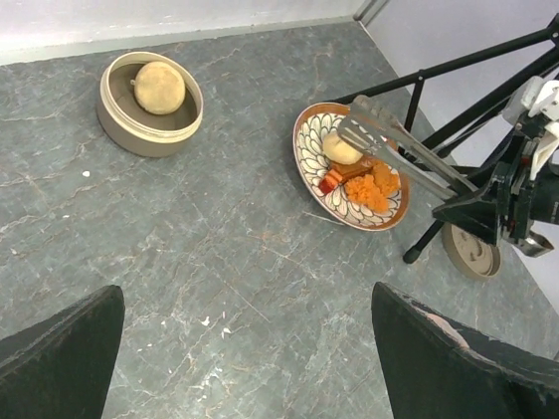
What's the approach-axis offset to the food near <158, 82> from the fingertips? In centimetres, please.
36.8 cm
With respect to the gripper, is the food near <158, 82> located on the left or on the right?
left
